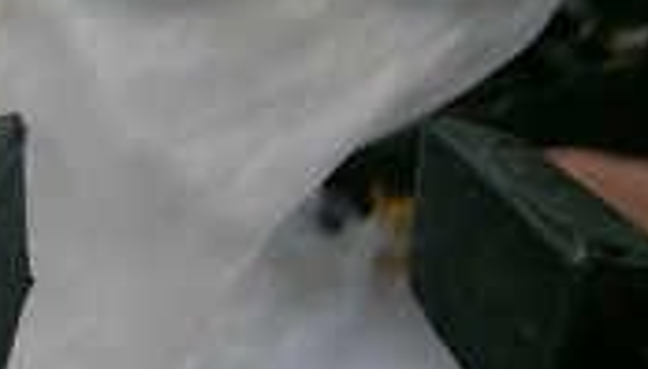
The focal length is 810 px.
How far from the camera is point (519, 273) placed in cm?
8.7

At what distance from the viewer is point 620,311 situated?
7.9 cm

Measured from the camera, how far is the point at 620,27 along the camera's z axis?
21.3cm

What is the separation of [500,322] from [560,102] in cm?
12.4

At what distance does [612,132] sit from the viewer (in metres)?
0.203

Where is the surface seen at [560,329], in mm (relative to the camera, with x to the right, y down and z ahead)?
(21, 13, 80)

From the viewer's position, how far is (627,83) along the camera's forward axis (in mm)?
200

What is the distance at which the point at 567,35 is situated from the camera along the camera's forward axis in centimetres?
21.5

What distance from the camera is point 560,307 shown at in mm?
80

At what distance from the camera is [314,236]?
0.239 metres

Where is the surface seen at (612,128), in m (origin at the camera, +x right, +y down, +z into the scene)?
(0.063, -0.013, 0.202)

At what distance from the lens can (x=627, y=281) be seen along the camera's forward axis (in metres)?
0.079

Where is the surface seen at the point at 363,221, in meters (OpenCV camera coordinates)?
(0.010, 0.011, 0.243)
